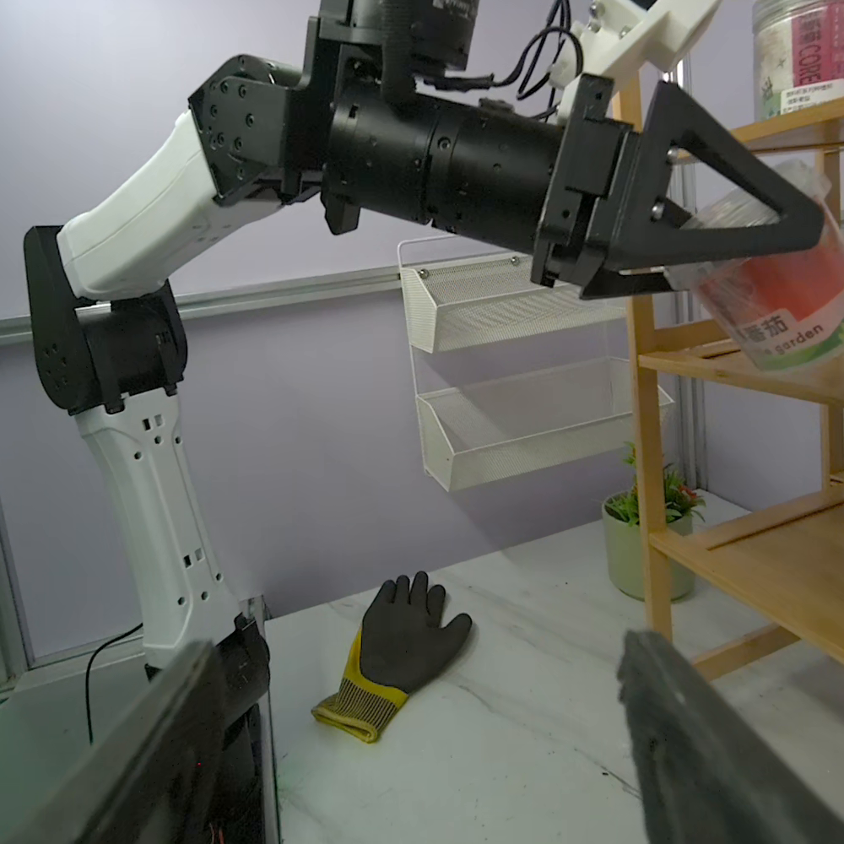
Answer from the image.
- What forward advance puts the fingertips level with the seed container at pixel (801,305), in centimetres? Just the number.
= 15.6
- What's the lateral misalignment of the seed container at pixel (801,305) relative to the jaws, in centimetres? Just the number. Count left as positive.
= -15.7
